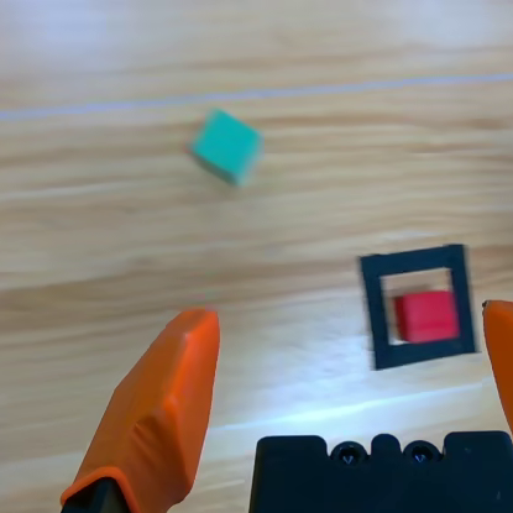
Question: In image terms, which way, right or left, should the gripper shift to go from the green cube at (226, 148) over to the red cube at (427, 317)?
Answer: Right.

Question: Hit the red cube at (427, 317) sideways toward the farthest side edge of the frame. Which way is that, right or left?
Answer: Left.

